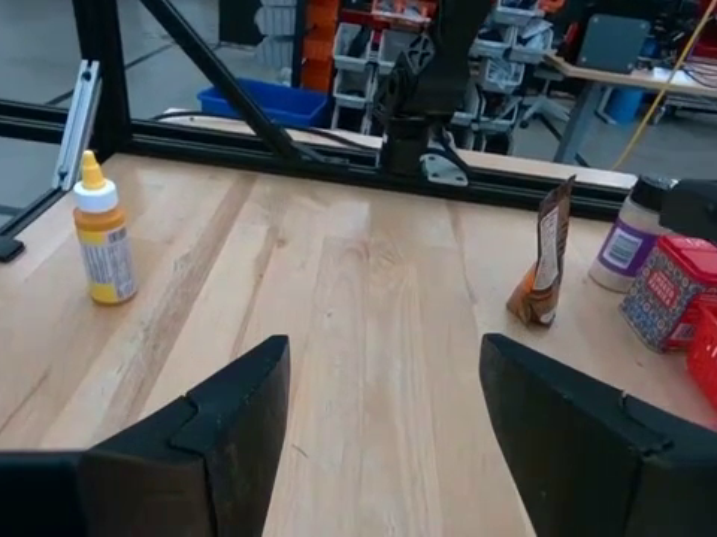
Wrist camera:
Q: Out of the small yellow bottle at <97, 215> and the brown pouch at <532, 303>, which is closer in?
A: the small yellow bottle
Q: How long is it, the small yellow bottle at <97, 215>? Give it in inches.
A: 4.6 inches
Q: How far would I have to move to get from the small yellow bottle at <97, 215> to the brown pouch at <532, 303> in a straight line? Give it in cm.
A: 34.2 centimeters
